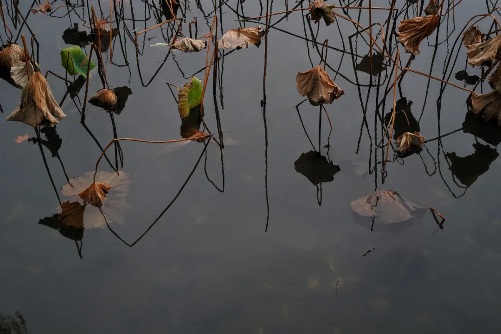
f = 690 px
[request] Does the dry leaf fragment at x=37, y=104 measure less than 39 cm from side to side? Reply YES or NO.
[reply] YES.
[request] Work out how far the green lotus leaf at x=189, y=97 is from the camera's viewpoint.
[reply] 310 cm.
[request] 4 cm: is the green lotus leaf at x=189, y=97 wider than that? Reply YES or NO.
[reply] YES.
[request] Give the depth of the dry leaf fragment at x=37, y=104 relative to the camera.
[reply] 287 cm.
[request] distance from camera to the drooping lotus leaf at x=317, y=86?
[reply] 301 cm.
